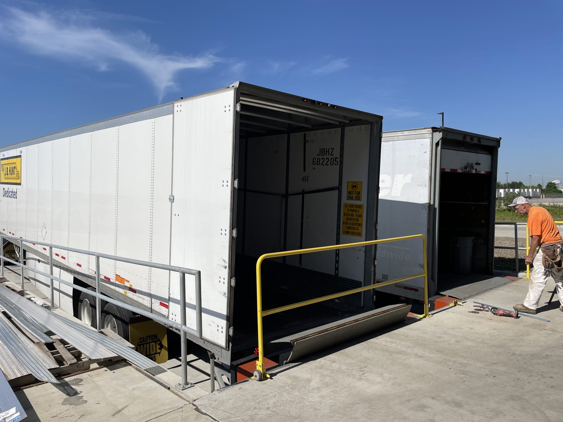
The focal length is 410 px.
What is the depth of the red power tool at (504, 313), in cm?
578.5
